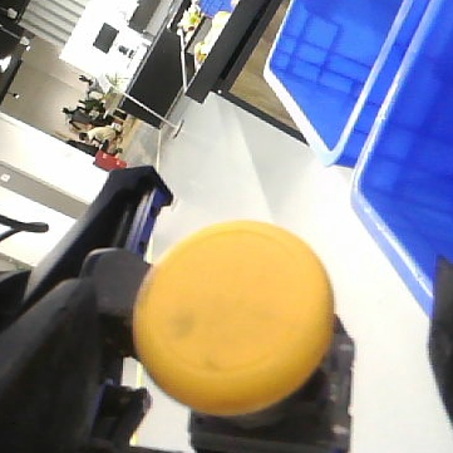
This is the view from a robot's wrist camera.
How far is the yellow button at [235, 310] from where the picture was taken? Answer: 11.6cm
